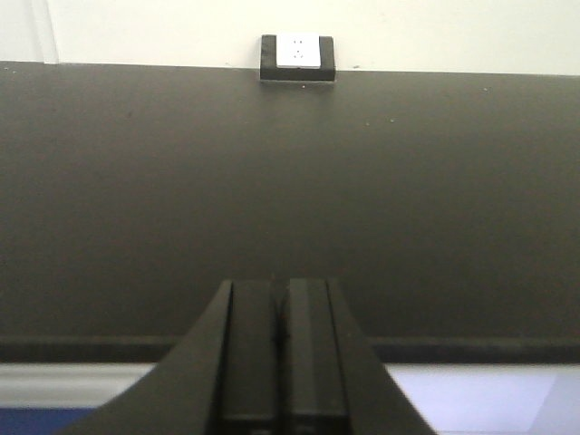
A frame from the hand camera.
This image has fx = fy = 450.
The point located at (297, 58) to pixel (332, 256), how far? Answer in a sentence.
The Euclidean distance from the point located at (297, 58) to pixel (332, 256) measures 0.604 m.
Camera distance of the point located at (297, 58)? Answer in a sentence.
The range from the camera to the point located at (297, 58) is 0.879 m.
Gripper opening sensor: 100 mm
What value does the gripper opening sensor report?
100 mm
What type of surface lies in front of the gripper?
A dark, smooth tabletop or countertop
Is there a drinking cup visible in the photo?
No, there is no drinking cup visible in the photo.
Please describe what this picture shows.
The picture shows a broad, dark, flat surface with a white electrical outlet in a black housing at its far edge, a pale wall behind it, and dark gripper fingers in the foreground.
